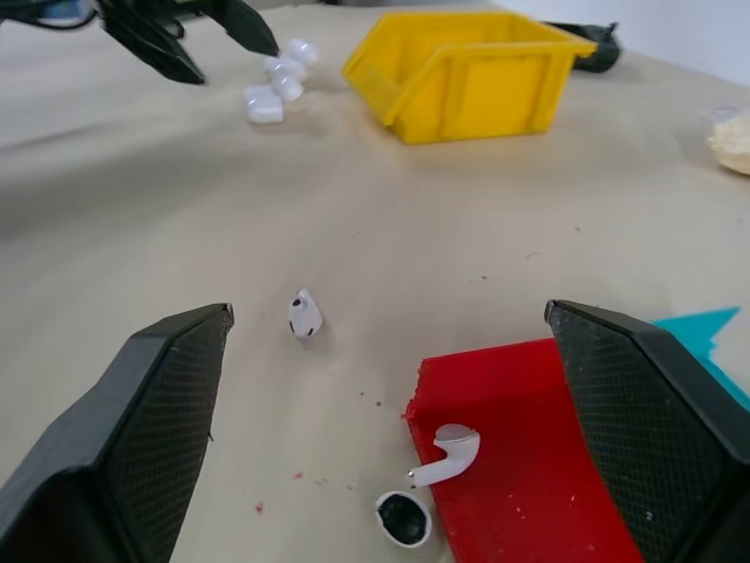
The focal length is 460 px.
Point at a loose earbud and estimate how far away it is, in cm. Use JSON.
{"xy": [305, 314], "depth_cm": 22.8}
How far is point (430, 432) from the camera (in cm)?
18.5
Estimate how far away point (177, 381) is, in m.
0.073
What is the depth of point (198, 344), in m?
0.083
